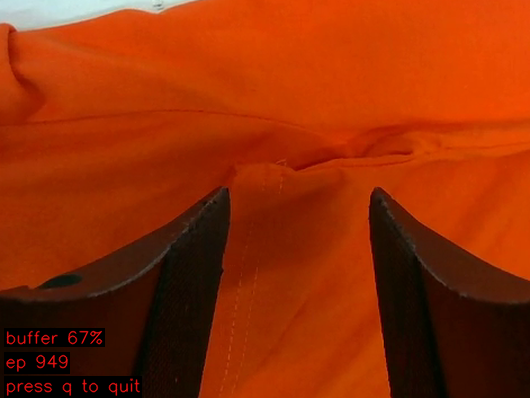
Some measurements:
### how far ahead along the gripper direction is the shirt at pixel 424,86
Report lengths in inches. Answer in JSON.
{"estimate_in": 2.8}

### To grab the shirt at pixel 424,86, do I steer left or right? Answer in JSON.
{"estimate": "right"}

